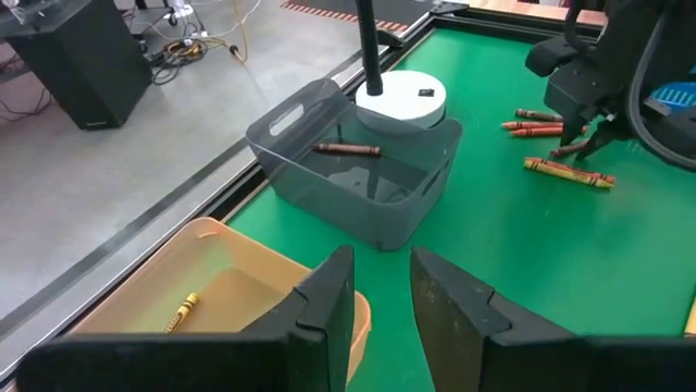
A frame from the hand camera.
the orange tray located at (235, 294) lateral offset (cm) = 12.1 left
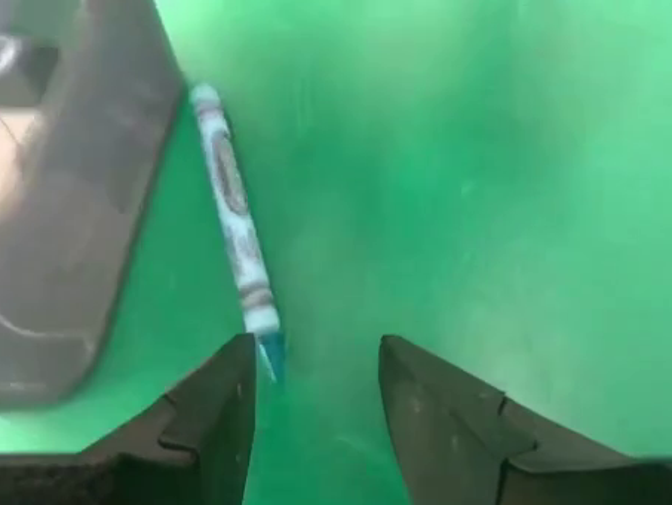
the crayon located at (239, 236) lateral offset (cm) = 2.0 left
